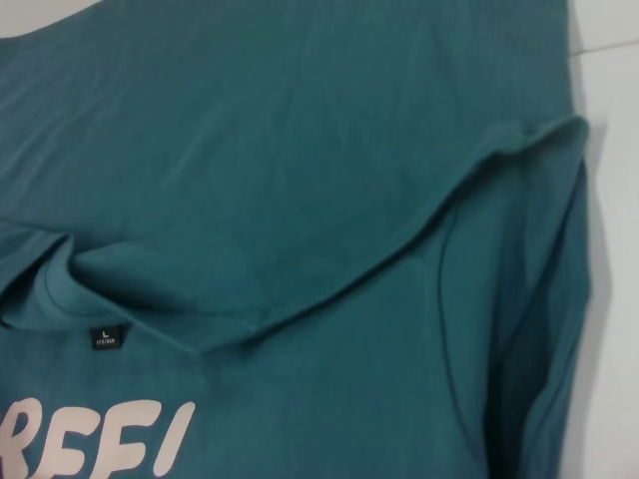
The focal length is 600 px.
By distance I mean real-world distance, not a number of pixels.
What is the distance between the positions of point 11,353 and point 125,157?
0.149 m

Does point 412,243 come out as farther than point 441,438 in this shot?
Yes

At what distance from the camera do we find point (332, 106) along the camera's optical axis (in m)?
0.363

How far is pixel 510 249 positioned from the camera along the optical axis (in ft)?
0.864

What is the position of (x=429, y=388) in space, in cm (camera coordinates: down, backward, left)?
(6.0, -24.6, -4.2)

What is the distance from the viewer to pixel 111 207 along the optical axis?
406 millimetres

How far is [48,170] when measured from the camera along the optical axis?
1.528 ft

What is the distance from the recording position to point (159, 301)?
336mm

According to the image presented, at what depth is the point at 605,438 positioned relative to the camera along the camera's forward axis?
0.707 ft

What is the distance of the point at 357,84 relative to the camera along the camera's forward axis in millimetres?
363

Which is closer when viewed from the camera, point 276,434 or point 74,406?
point 276,434

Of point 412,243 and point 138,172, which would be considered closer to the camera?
point 412,243

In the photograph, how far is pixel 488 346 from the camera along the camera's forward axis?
0.808 feet

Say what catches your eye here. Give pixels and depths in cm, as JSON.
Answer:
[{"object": "small size label", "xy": [105, 338], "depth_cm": 33.8}]

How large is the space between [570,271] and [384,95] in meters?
0.153

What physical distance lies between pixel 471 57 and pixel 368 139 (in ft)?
0.235

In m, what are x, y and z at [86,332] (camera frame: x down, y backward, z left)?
(0.053, -0.353, 0.139)
